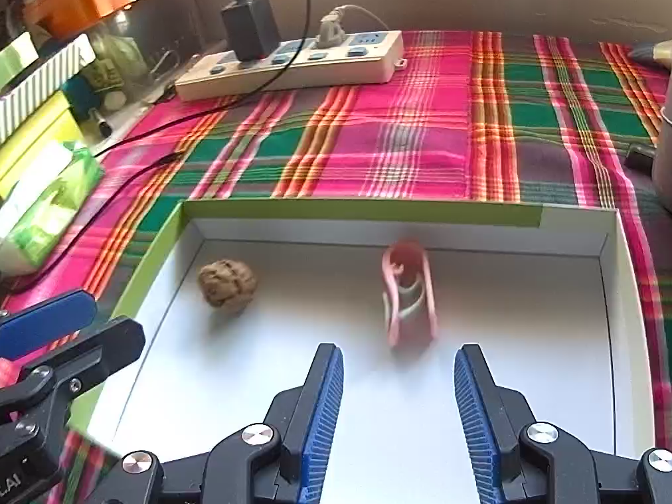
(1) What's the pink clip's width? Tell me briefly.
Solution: The pink clip measures 2.2 centimeters across.
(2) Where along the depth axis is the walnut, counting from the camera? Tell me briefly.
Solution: The walnut is at a depth of 19.1 centimeters.
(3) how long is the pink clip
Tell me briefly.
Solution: The actual length of the pink clip is close to 4.6 centimeters.
